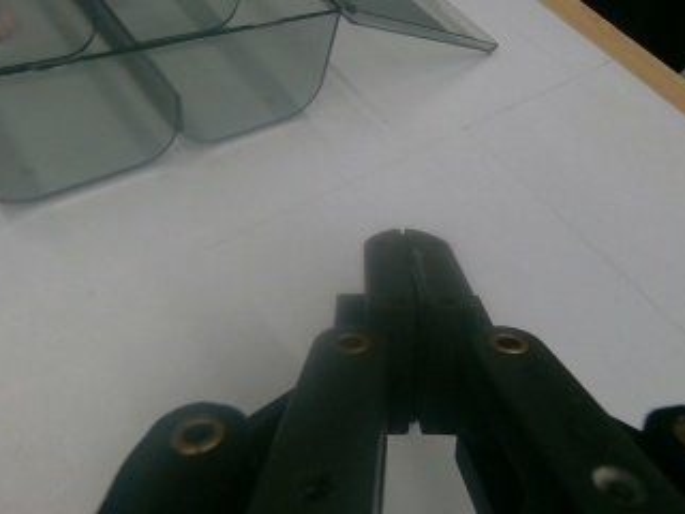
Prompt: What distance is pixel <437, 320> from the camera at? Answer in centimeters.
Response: 8.0 cm

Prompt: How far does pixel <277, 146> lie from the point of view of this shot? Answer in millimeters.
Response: 178 mm

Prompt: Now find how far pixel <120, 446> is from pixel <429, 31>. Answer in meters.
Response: 0.229 m

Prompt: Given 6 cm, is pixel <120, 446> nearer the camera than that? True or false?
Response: False

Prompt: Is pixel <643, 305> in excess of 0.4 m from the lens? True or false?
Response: False

